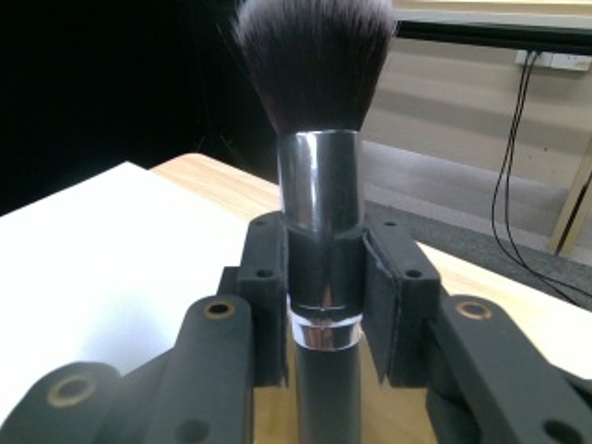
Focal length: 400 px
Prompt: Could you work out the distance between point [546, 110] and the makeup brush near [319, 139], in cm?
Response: The distance from point [546, 110] to the makeup brush near [319, 139] is 129 centimetres.

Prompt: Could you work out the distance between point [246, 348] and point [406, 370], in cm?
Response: The distance from point [246, 348] to point [406, 370] is 4 centimetres.

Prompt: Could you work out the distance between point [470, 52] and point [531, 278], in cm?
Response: The distance from point [470, 52] to point [531, 278] is 72 centimetres.

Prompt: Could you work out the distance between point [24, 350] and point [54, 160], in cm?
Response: The distance from point [24, 350] to point [54, 160] is 72 centimetres.

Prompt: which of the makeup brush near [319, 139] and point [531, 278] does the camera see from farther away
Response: For the makeup brush near [319, 139] versus point [531, 278], the deeper object is point [531, 278].

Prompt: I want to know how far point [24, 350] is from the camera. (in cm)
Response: The camera sees point [24, 350] at a depth of 28 centimetres.

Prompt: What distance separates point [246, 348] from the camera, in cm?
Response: In camera coordinates, point [246, 348] has a depth of 6 centimetres.

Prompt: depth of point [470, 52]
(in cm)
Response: From the viewpoint of this photo, point [470, 52] is 117 centimetres away.

